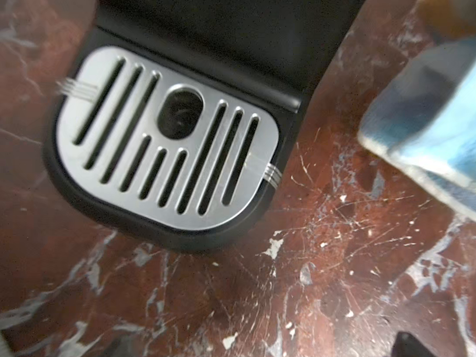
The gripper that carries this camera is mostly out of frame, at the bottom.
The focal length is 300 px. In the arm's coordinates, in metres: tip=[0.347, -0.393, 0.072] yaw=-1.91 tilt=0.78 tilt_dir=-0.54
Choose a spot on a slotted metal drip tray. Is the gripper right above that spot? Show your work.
Slotted metal drip tray: at (163, 149)
Spot straight below the gripper: (240, 321)
Gap right in the picture ≈ -0.042 m
Gap up in the picture ≈ 0.077 m
Picture right, in the arm's axes = (cos(yaw), sin(yaw)) = (cos(-1.91), sin(-1.91)) = (-0.333, -0.943)
Picture up, in the arm's axes = (-sin(yaw), cos(yaw)) = (0.943, -0.333)
Move = gap right × picture right + gap up × picture up = -0.042 × (-0.333, -0.943) + 0.077 × (0.943, -0.333) = (0.087, 0.014) m
Goal = tip + move = (0.347, -0.393) + (0.087, 0.014) = (0.434, -0.379) m
Distance to move = √(0.087² + 0.014²) = 0.088 m
Lined up (within 0.02 m)? 0.088 ≥ 0.02, so no
